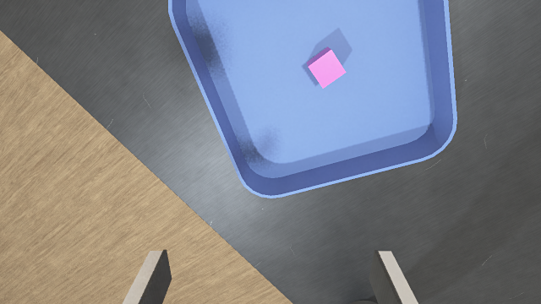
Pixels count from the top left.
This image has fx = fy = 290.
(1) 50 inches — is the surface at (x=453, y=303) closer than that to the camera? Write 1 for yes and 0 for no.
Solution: 1
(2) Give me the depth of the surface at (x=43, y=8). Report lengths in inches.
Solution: 15.3
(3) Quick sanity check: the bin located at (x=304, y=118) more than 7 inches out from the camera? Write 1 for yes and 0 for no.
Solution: 1
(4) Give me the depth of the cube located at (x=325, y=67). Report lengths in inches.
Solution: 14.5
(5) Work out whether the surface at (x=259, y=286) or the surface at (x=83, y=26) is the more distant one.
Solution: surface at (x=259, y=286)
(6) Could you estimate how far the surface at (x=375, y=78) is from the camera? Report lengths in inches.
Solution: 15.9
